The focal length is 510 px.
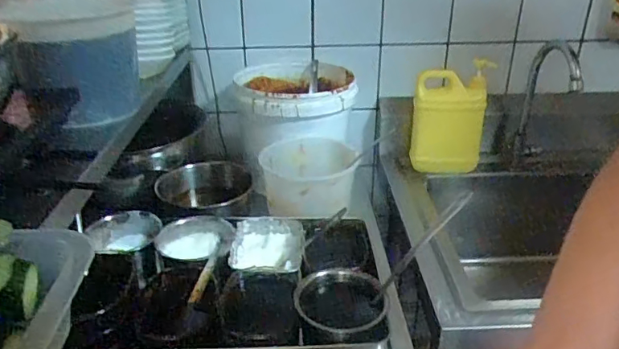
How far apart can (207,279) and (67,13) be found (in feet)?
1.77

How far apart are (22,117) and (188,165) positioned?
35.0cm

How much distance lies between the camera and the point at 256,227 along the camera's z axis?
2.740 ft

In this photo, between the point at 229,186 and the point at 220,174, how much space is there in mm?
35

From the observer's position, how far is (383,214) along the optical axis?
1256 mm

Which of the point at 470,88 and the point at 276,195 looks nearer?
the point at 276,195

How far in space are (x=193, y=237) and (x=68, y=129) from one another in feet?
0.79

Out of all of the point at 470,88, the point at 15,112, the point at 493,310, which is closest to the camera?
the point at 15,112

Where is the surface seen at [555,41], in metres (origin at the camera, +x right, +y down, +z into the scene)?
(0.528, -0.285, 1.090)

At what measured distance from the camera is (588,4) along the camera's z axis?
1087mm

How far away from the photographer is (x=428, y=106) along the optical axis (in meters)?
1.05

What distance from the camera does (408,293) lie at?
0.78 m

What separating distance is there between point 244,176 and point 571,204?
76.6 centimetres

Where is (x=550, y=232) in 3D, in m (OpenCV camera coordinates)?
(0.571, 0.138, 1.206)

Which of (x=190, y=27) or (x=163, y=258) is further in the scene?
(x=190, y=27)

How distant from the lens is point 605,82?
3.736 ft

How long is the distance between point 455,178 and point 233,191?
47.4cm

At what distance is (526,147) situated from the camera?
113.9 centimetres

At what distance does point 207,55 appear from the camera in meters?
1.18

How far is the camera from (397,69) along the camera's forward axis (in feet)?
3.75

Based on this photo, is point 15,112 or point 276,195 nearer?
point 15,112

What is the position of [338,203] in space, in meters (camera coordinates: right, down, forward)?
(0.050, 0.049, 0.870)

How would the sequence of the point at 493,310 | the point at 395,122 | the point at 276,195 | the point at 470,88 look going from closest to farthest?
the point at 493,310
the point at 276,195
the point at 470,88
the point at 395,122
